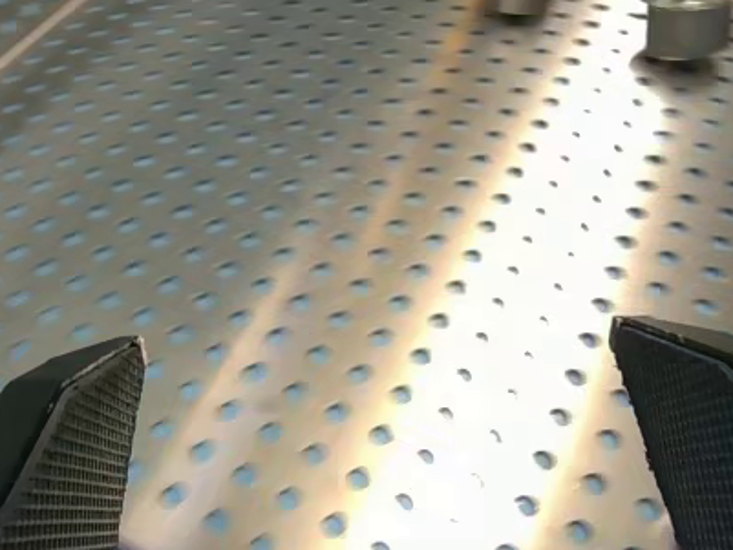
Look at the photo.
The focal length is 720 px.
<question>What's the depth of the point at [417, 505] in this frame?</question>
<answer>21.4 centimetres</answer>
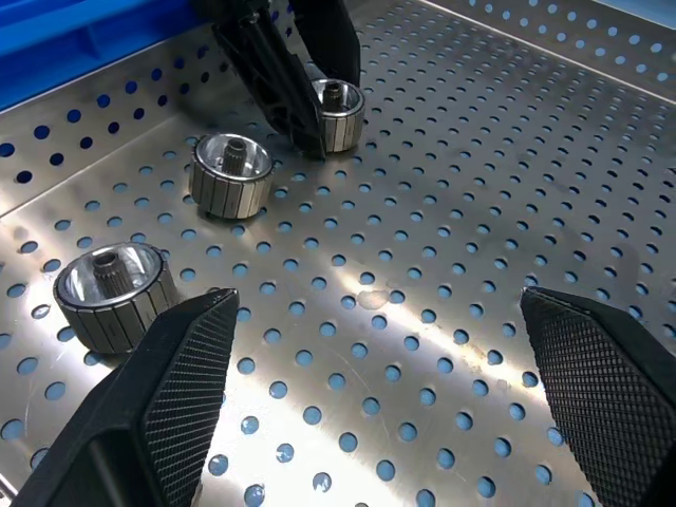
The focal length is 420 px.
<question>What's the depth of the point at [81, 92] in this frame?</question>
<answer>19.3 centimetres</answer>
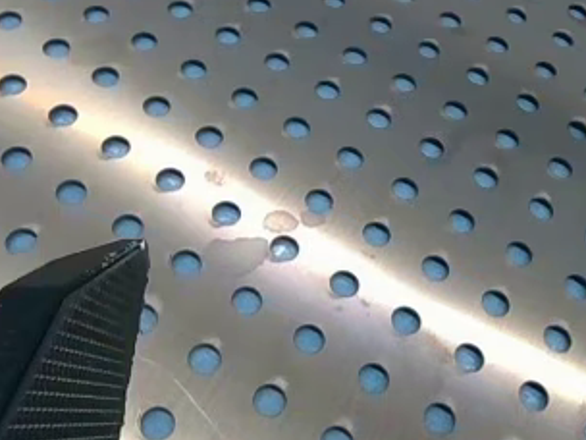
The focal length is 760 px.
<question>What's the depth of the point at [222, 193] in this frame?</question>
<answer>18.8 centimetres</answer>
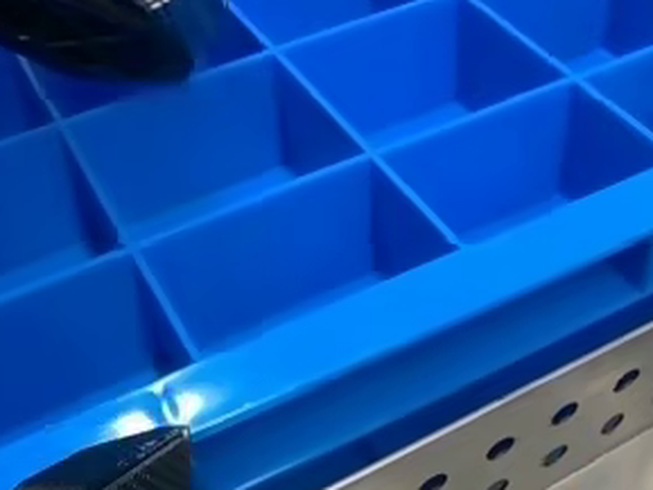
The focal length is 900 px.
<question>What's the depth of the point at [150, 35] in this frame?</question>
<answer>22.1 centimetres</answer>
